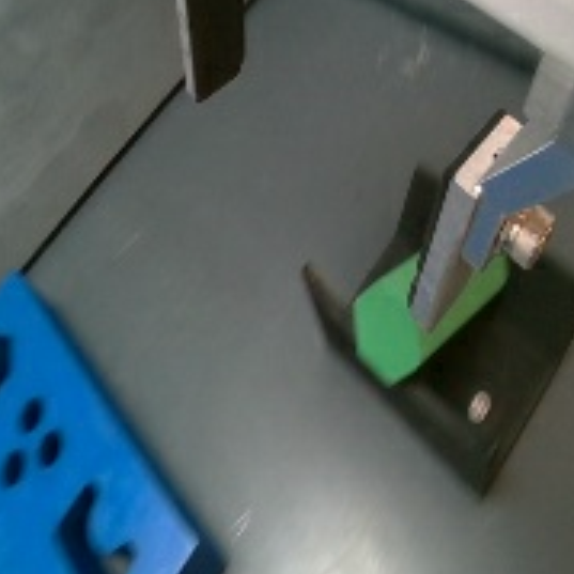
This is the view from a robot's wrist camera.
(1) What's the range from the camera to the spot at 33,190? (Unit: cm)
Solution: Estimated at 43.8 cm.
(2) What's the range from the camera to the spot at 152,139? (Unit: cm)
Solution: Estimated at 46.6 cm.
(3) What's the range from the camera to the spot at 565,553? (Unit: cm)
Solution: Estimated at 26.6 cm.
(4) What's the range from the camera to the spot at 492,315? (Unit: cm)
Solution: Estimated at 31.5 cm.
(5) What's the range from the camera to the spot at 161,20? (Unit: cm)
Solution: Estimated at 46.4 cm.
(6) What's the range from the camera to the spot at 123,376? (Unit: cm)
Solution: Estimated at 37.8 cm.
